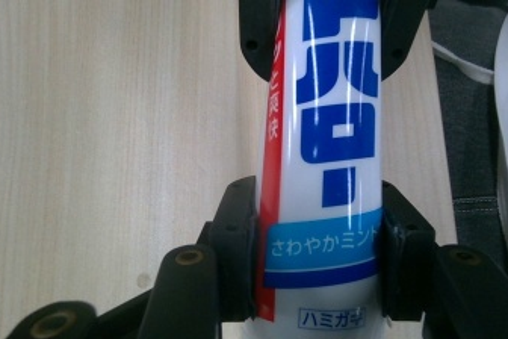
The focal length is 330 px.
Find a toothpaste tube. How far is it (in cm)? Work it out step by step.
Position in the image: (318, 324)
Edge pixels: (260, 181), (380, 181)
Apparent size = 380 - 260 = 120 px
True size ~ 2.5 cm
Distance from the camera = focal length * true size / apparent size = 330 * 2.5 / 120 = 6.9 cm
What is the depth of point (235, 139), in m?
0.165
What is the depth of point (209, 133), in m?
0.164
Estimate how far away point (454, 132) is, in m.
0.234
